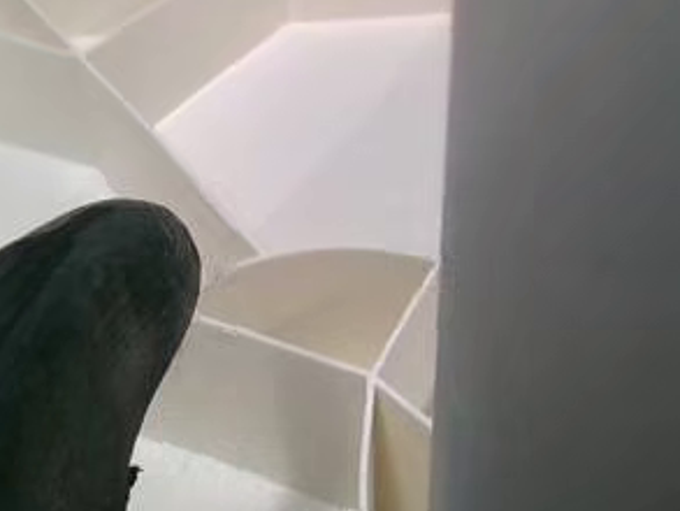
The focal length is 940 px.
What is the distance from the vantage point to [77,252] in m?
0.081

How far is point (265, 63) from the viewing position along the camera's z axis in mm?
256

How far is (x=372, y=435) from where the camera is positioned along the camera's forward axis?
0.122 meters

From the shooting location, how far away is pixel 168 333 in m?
0.092

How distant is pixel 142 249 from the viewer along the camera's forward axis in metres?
0.088

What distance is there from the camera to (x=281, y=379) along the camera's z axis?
127 millimetres

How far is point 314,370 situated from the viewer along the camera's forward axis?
123 millimetres

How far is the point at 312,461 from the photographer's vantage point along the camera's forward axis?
13.4 centimetres
